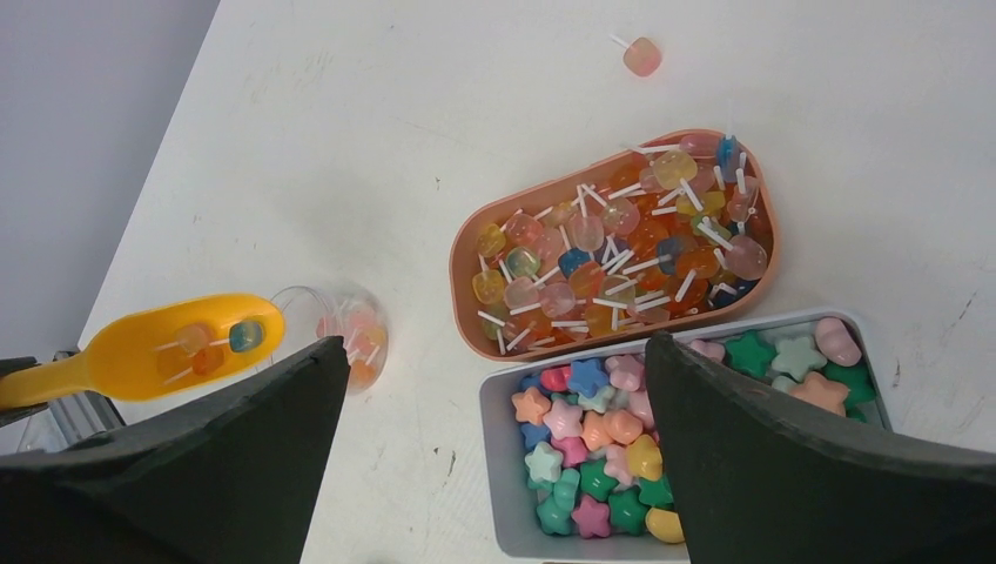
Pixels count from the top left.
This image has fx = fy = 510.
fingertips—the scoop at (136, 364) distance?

about 29.8 cm

